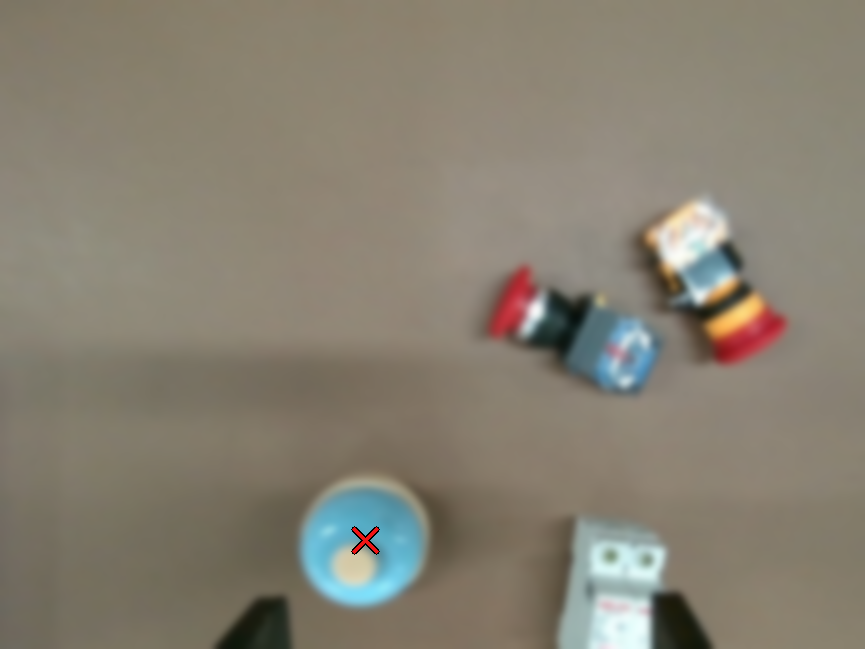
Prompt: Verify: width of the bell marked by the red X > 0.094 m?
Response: No.

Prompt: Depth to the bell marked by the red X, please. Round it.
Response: 0.29 m.

